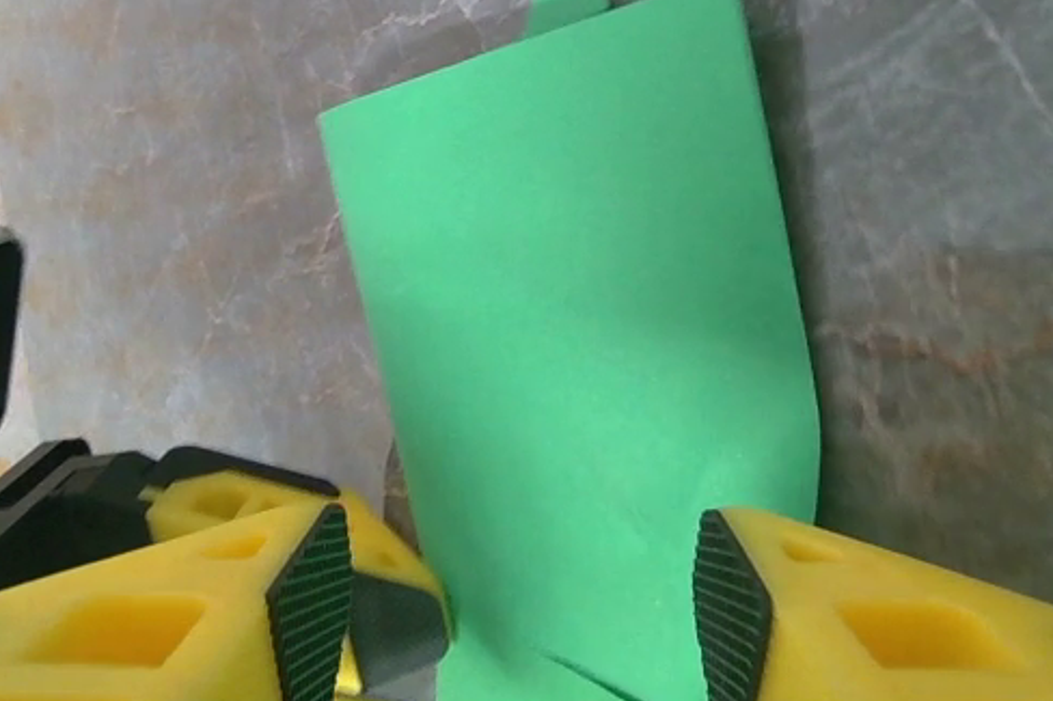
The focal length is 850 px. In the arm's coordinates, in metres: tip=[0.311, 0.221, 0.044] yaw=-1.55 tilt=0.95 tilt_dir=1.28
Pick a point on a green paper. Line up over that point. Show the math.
Green paper: at (562, 201)
Where the gripper would land: (683, 473)
Error right in the picture ~ -0.021 m
Error up in the picture ~ 0.032 m
Picture right, in the arm's axes = (cos(yaw), sin(yaw)) = (cos(-1.55), sin(-1.55)) = (0.021, -1.000)
Picture up, in the arm's axes = (-sin(yaw), cos(yaw)) = (1.000, 0.021)
Move = error right * picture right + error up * picture up = -0.021 * (0.021, -1.000) + 0.032 * (1.000, 0.021) = (0.032, 0.022) m
New position = tip + move = (0.311, 0.221) + (0.032, 0.022) = (0.343, 0.243) m
Length of the move = sqrt(0.032**2 + 0.022**2) = 0.039 m
Lined up already (within 0.02 m)? 0.039 >= 0.02, so no
